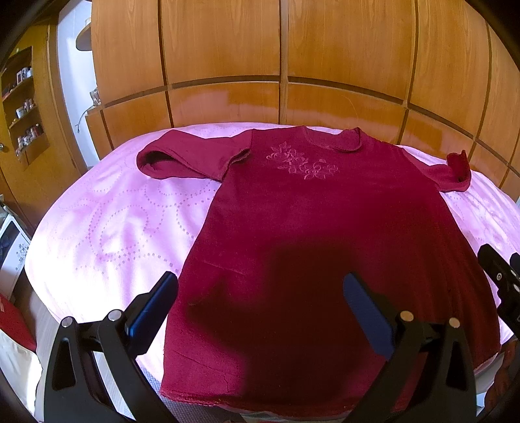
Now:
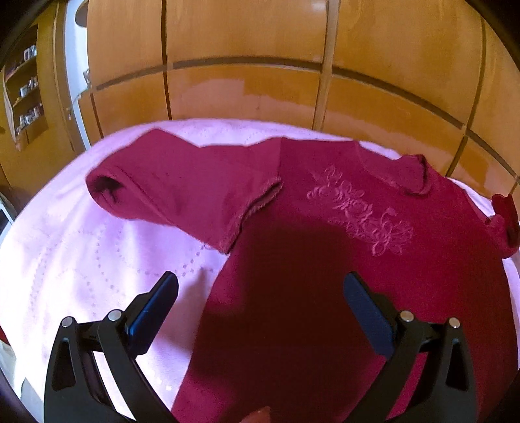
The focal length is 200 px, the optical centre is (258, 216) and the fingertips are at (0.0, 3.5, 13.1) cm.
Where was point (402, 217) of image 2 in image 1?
[330, 163]
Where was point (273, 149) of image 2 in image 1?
[247, 136]
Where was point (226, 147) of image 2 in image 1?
[218, 138]
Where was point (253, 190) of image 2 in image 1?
[234, 154]
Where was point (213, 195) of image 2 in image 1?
[213, 158]
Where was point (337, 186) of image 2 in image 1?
[286, 151]
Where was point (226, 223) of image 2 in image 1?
[220, 168]
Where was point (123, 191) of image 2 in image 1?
[162, 162]
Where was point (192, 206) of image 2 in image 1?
[204, 163]
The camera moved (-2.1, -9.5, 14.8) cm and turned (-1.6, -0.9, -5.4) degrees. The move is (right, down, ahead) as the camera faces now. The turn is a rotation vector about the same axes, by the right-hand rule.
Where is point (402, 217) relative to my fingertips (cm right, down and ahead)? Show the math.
Same point in image 1: (330, 163)
Lens distortion: too large to triangulate
Estimated depth ≈ 19.1 cm
Right of the camera ≈ 16.9 cm
Down from the camera ≈ 0.2 cm
Offset = (right, down, depth) - fingertips = (16.9, 0.2, 19.1) - (0.0, 3.5, 13.1) = (16.9, -3.3, 6.0) cm
Would the fingertips close on that exact spot? no
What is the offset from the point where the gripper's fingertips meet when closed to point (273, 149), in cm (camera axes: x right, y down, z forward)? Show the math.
Same point in image 1: (247, 136)
Lens distortion: too large to triangulate
Estimated depth ≈ 25.6 cm
Right of the camera ≈ 2.0 cm
Down from the camera ≈ -8.9 cm
Offset = (right, down, depth) - fingertips = (2.0, -8.9, 25.6) - (0.0, 3.5, 13.1) = (2.0, -12.4, 12.5) cm
Would the fingertips close on that exact spot? no
